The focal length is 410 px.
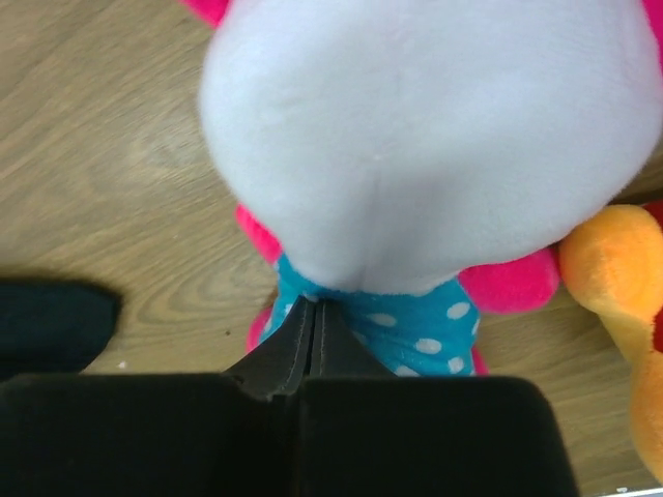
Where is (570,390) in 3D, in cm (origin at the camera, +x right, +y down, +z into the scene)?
(11.6, 6.9, 19.8)

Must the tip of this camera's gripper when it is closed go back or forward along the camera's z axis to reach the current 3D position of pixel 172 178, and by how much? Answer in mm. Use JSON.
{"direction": "forward", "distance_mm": 34}

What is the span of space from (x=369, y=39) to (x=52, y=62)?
0.16m

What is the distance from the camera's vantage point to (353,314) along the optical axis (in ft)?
0.41

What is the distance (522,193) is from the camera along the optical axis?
98mm

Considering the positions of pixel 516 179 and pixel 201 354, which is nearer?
pixel 516 179

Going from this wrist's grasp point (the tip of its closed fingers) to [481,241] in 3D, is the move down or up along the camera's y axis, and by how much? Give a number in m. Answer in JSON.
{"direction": "up", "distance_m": 0.022}

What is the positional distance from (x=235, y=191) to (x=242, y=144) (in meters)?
0.02

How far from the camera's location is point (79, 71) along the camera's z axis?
170 millimetres

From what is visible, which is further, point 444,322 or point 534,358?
point 534,358

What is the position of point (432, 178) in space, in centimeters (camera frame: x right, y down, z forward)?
(2.3, -1.7, 9.7)

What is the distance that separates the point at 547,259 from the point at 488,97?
7.7 cm

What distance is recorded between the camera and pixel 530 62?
0.08 meters

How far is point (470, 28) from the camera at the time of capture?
83 mm

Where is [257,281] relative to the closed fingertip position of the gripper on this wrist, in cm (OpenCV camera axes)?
(-3.1, -0.5, 4.9)

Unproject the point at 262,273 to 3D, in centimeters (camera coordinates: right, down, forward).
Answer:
(-3.4, 1.1, 19.6)

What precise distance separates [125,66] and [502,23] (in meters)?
0.15

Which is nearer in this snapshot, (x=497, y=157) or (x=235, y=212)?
(x=497, y=157)

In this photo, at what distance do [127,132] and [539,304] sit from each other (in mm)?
181

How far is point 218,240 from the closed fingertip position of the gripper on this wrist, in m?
0.07

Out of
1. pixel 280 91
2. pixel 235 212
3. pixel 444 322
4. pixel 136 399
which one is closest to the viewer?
pixel 136 399

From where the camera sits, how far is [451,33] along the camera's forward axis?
0.274 ft

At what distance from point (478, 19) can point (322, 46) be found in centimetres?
3.2

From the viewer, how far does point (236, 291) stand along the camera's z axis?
0.661 ft

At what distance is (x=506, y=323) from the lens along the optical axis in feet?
0.62

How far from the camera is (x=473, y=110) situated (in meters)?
0.09

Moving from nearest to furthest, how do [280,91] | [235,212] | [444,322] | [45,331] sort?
[280,91] → [444,322] → [235,212] → [45,331]
